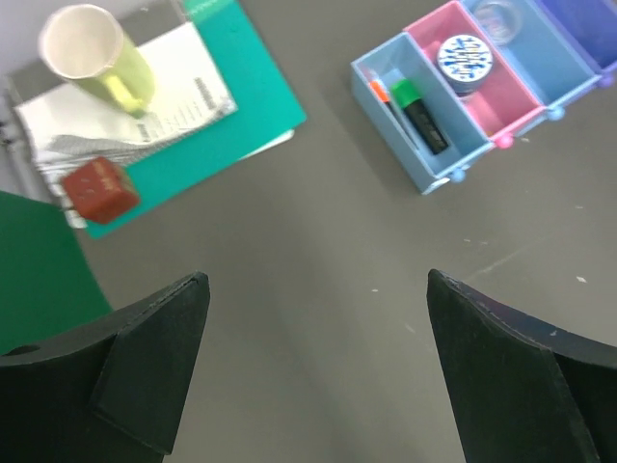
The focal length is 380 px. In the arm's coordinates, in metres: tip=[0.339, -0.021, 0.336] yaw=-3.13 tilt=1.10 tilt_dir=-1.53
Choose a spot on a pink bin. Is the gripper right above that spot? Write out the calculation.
Pink bin: at (502, 106)
Where the gripper would land: (337, 306)
Error right in the image ≈ 0.212 m
Error up in the image ≈ 0.243 m
Image right, in the arm's axes = (cos(yaw), sin(yaw)) = (cos(-3.13), sin(-3.13)) = (-1.000, -0.012)
Image up, in the arm's axes = (-sin(yaw), cos(yaw)) = (0.012, -1.000)
Move = error right × image right + error up × image up = 0.212 × (-1.000, -0.012) + 0.243 × (0.012, -1.000) = (-0.209, -0.246) m
New position = tip + move = (0.339, -0.021) + (-0.209, -0.246) = (0.130, -0.267) m
Length of the move = √((-0.209)² + (-0.246)²) = 0.323 m
Lined up (within 0.02 m)? 0.323 ≥ 0.02, so no
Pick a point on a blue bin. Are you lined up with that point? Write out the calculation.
Blue bin: at (397, 60)
Where the gripper would land: (337, 306)
Error right in the image ≈ 0.085 m
Error up in the image ≈ 0.310 m
Image right, in the arm's axes = (cos(yaw), sin(yaw)) = (cos(-3.13), sin(-3.13)) = (-1.000, -0.012)
Image up, in the arm's axes = (-sin(yaw), cos(yaw)) = (0.012, -1.000)
Move = error right × image right + error up × image up = 0.085 × (-1.000, -0.012) + 0.310 × (0.012, -1.000) = (-0.081, -0.311) m
New position = tip + move = (0.339, -0.021) + (-0.081, -0.311) = (0.258, -0.332) m
Length of the move = √((-0.081)² + (-0.311)²) = 0.321 m
Lined up (within 0.02 m)? 0.321 ≥ 0.02, so no
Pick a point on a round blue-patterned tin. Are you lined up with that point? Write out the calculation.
Round blue-patterned tin: at (464, 57)
Where the gripper would land: (337, 306)
Error right in the image ≈ 0.152 m
Error up in the image ≈ 0.274 m
Image right, in the arm's axes = (cos(yaw), sin(yaw)) = (cos(-3.13), sin(-3.13)) = (-1.000, -0.012)
Image up, in the arm's axes = (-sin(yaw), cos(yaw)) = (0.012, -1.000)
Move = error right × image right + error up × image up = 0.152 × (-1.000, -0.012) + 0.274 × (0.012, -1.000) = (-0.149, -0.276) m
New position = tip + move = (0.339, -0.021) + (-0.149, -0.276) = (0.190, -0.297) m
Length of the move = √((-0.149)² + (-0.276)²) = 0.314 m
Lined up (within 0.02 m)? 0.314 ≥ 0.02, so no
